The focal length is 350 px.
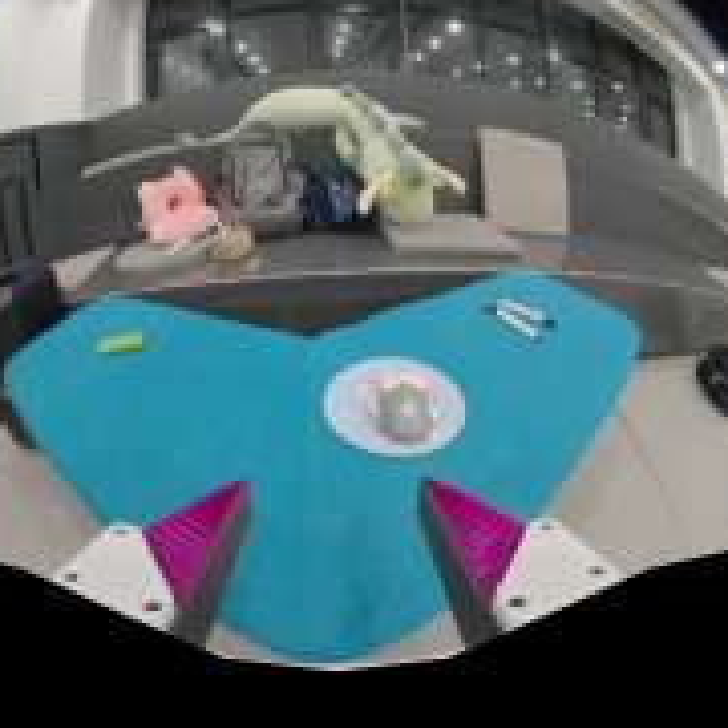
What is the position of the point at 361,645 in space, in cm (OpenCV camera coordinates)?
(0.5, 25.0, 23.7)

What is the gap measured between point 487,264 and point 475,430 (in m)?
0.704

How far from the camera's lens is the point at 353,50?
1881 millimetres

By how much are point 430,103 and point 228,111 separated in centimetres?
111.5

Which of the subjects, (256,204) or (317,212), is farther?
(317,212)

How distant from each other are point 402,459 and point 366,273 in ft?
2.091

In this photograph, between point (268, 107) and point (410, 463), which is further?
point (268, 107)

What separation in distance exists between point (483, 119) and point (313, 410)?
6.576 feet

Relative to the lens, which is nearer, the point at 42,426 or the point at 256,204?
the point at 42,426

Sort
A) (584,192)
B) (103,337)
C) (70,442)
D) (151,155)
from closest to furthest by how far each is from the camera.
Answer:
(70,442), (103,337), (151,155), (584,192)

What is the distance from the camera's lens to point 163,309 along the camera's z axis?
763mm

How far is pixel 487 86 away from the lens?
1480 mm

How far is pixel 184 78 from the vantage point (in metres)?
1.799

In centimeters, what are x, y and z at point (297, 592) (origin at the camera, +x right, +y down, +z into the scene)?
(-5.8, 21.8, 28.0)

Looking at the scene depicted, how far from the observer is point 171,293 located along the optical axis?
88.3 cm

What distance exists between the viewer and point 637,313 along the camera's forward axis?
3.643ft

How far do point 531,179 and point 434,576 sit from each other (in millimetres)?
1576

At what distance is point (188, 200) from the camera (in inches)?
46.31

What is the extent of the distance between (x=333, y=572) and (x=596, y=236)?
197.6 cm

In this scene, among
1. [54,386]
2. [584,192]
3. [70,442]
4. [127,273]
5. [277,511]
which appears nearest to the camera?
[277,511]

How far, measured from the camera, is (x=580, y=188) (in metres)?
1.355

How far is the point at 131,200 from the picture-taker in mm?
1170

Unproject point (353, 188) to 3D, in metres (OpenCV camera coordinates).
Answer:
(-0.028, -0.645, 1.189)
